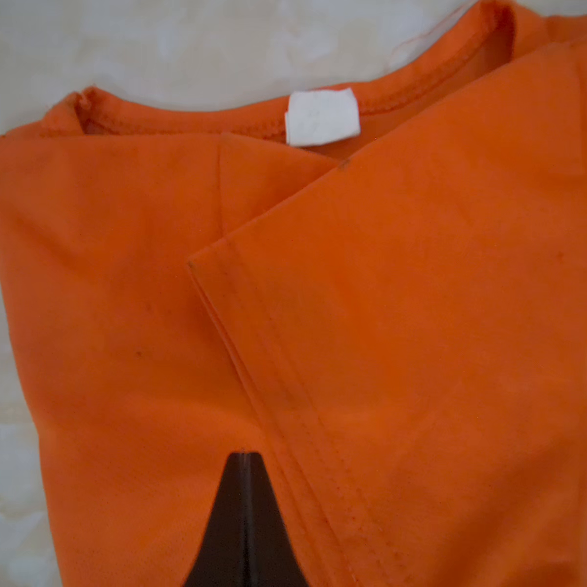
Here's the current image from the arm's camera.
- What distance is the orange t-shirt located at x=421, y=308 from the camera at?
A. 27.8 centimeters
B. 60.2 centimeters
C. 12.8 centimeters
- C.
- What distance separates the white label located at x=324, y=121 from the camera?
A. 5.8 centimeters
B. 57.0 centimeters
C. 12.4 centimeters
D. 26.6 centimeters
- C.
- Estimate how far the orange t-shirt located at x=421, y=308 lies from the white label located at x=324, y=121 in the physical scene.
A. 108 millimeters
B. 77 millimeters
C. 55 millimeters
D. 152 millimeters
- B.
